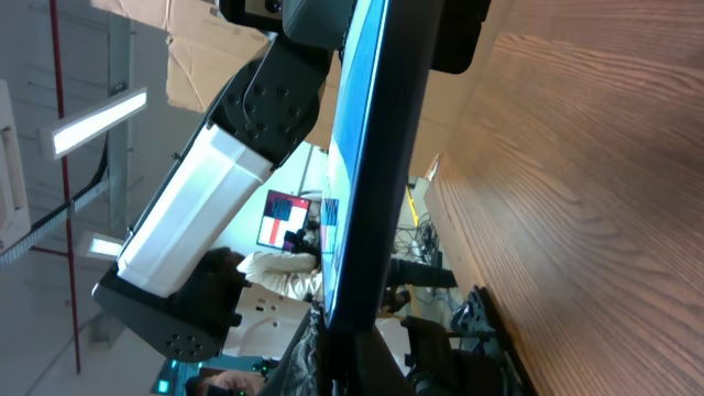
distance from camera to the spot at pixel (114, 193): 332.9 cm
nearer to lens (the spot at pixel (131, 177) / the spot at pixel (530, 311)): the spot at pixel (530, 311)
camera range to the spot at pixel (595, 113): 44.1 cm
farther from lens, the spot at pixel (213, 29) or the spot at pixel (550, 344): the spot at pixel (213, 29)
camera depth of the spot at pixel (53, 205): 290.9 cm
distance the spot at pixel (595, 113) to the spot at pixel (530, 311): 26.1 cm
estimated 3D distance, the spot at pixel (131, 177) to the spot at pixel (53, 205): 77.4 cm
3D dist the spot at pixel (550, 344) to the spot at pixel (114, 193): 380.5 cm
